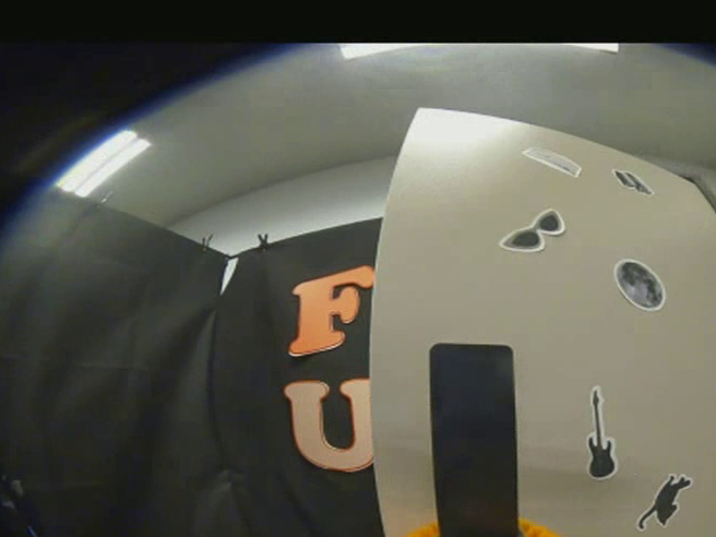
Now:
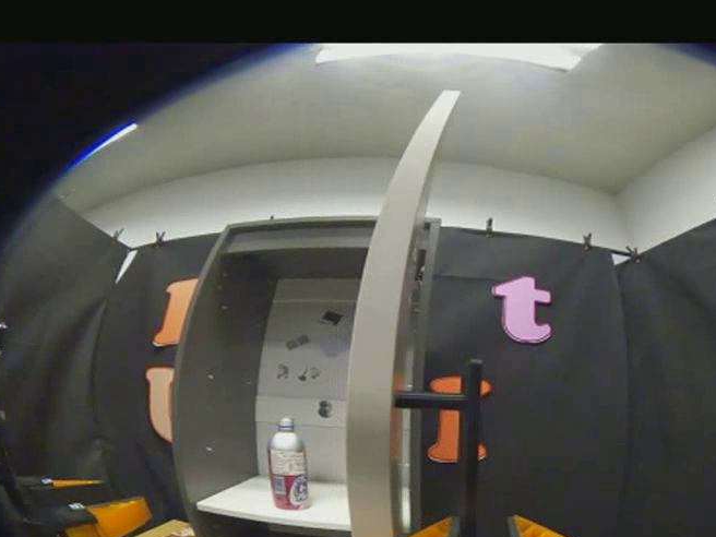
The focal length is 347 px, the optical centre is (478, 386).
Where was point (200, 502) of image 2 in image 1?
out of view
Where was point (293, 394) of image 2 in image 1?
hidden
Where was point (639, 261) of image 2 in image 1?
out of view
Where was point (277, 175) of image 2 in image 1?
[395, 170]
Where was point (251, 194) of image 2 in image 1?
[372, 192]
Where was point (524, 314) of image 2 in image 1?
out of view
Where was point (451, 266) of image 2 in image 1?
hidden
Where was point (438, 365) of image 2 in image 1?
hidden
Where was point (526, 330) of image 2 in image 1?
out of view
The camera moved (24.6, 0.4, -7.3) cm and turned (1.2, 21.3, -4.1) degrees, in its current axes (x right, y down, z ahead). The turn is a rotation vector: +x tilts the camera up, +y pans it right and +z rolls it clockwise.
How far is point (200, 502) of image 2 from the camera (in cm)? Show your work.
In image 1: out of view, so can't triangulate
Depth by eye ≈ 41.3 cm
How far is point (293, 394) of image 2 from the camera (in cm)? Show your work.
In image 1: hidden, so can't triangulate
Depth by eye ≈ 70.8 cm
